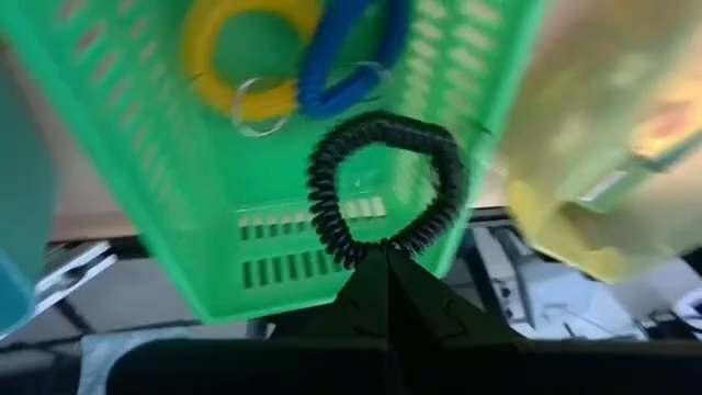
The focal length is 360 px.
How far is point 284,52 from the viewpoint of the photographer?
0.13 meters

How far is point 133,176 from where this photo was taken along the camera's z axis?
9.7 cm

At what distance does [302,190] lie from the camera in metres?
0.18

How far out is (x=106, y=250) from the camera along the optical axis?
191 millimetres

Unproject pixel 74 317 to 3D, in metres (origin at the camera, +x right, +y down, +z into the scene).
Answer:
(-0.183, 0.076, 0.229)

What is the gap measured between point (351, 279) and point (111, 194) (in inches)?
5.74

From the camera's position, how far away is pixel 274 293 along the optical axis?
0.16 meters

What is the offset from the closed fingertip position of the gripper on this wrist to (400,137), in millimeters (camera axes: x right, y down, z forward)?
(5, -39, 3)

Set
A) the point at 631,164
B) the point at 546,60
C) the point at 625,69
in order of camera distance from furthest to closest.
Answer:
the point at 631,164, the point at 546,60, the point at 625,69

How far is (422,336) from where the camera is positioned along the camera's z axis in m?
0.07

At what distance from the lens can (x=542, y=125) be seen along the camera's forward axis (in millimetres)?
157

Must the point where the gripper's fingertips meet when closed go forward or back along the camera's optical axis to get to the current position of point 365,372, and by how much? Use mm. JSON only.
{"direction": "back", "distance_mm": 74}

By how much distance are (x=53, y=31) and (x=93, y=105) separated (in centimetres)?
1.7

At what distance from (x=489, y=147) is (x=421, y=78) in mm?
42

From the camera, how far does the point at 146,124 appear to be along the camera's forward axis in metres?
0.10

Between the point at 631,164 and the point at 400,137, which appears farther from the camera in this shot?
the point at 631,164

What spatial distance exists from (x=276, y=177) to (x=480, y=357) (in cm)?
14.5

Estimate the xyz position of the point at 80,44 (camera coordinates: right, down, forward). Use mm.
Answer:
(-60, -34, 77)

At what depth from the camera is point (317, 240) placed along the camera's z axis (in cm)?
17.7

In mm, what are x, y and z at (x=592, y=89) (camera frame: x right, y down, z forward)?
(97, -45, 143)

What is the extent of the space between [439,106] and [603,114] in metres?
0.07

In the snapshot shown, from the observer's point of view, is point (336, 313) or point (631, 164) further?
point (631, 164)

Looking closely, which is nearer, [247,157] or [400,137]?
[400,137]

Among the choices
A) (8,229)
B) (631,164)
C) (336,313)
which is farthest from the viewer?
(631,164)

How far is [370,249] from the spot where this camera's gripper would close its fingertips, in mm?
7

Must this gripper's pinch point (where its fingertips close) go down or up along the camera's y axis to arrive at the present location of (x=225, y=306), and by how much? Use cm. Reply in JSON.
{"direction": "down", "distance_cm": 2.7}
